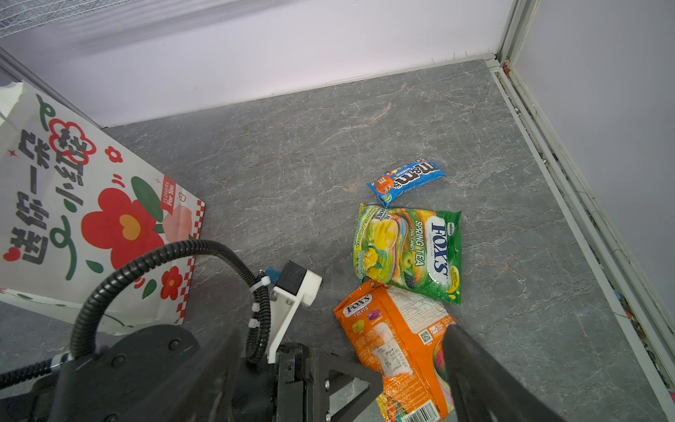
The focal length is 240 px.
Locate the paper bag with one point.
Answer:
(91, 219)

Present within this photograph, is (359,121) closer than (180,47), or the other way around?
(359,121)

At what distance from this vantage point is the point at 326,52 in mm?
574

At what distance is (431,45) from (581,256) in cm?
49.5

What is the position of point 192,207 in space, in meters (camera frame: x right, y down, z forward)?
(-0.277, 0.007, 0.439)

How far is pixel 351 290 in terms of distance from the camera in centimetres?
34.7

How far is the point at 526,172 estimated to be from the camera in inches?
14.96

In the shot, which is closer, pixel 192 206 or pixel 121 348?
pixel 121 348

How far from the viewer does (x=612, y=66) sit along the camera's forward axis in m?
0.334

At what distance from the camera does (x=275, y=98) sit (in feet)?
2.041

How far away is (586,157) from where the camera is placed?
0.391m

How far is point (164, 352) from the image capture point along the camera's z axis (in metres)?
0.154

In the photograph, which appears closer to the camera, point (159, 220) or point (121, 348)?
point (121, 348)

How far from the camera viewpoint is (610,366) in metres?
0.252

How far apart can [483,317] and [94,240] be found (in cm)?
46.7

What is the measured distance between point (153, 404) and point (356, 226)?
1.110ft

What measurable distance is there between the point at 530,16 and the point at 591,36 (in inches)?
6.42

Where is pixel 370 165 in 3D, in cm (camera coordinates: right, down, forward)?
(5.5, -6.7, 44.9)
